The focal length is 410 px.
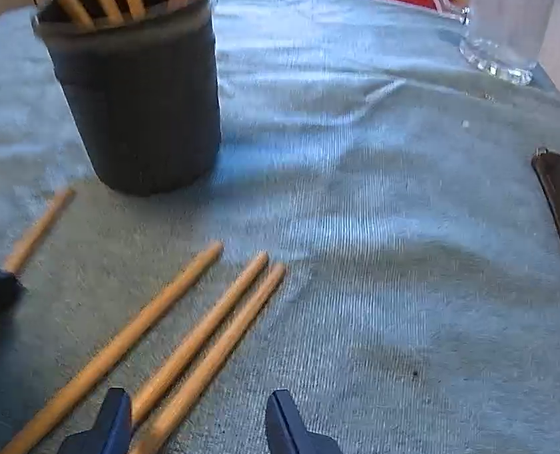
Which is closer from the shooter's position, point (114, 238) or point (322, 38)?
point (114, 238)

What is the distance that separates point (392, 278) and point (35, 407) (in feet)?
0.540

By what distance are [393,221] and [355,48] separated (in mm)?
194

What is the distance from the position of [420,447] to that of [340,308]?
0.218 ft

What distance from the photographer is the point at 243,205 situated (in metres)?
0.203

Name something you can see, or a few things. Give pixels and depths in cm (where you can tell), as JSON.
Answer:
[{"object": "clear glass pitcher", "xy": [511, 1]}, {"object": "dark holder", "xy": [141, 94], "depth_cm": 15.9}]

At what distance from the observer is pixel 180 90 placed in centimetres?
16.9

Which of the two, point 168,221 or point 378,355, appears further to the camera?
point 168,221

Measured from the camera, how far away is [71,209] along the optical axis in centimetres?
19.9

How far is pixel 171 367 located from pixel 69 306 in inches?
2.34

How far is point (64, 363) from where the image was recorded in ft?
0.475

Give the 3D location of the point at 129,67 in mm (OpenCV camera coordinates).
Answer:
(-56, -65, 146)

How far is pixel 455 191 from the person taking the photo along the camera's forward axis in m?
0.220

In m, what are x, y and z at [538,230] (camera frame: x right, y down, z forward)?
(0.155, -0.005, 0.209)

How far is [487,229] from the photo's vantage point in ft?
0.673

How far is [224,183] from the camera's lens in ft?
0.700

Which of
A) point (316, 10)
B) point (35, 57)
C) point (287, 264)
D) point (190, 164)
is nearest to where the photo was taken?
point (287, 264)

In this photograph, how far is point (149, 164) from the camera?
0.627ft
